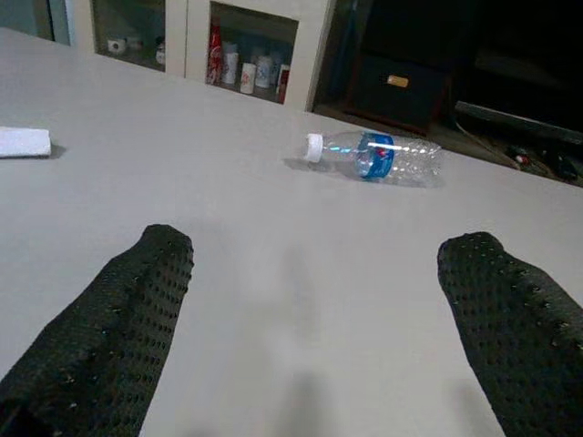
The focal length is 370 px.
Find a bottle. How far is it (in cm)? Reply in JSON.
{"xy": [375, 157], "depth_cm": 39.6}
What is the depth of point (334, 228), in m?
0.305
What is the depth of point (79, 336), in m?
0.058
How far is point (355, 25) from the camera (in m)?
0.998
